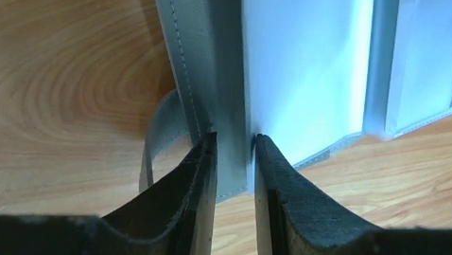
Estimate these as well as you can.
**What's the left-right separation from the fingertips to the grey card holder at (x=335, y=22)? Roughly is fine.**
right by 34 millimetres

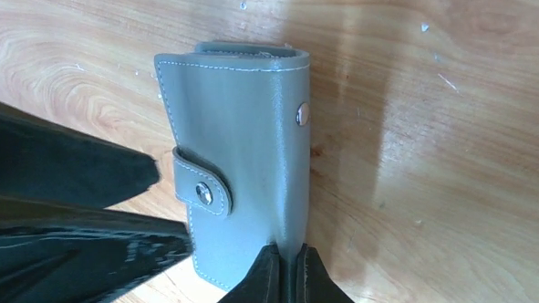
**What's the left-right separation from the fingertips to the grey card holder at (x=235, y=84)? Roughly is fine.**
left by 10 millimetres

